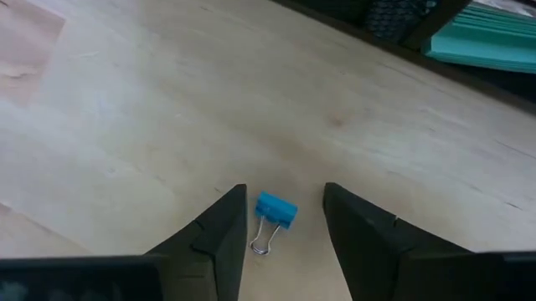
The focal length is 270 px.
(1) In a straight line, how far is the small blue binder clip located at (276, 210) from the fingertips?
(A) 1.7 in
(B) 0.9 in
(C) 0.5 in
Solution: C
